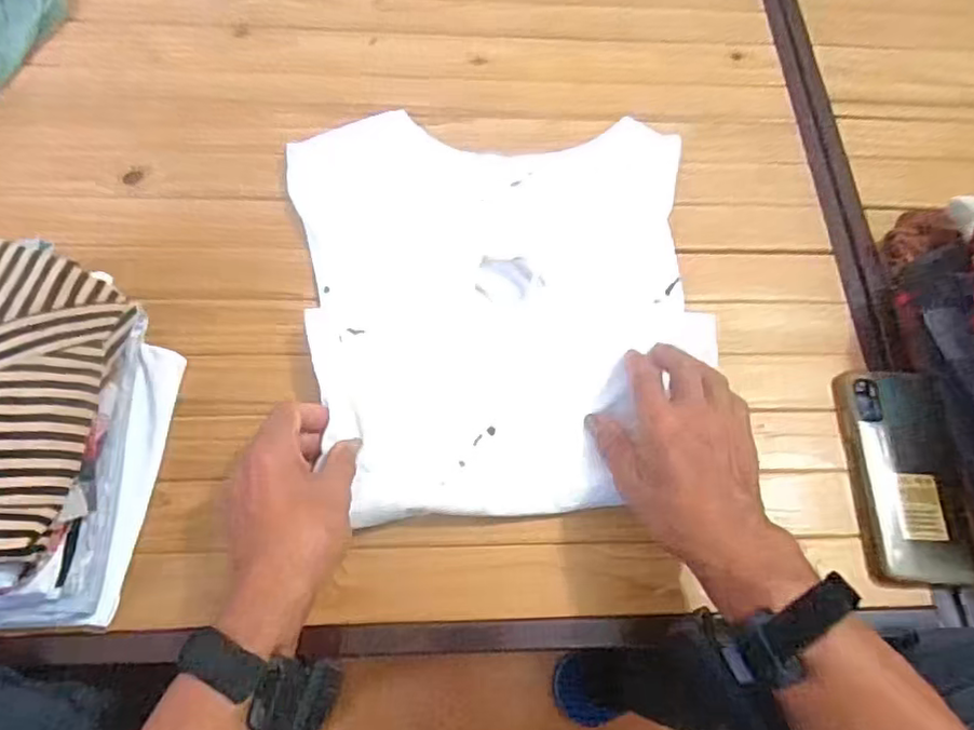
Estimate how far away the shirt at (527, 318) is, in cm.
52.5
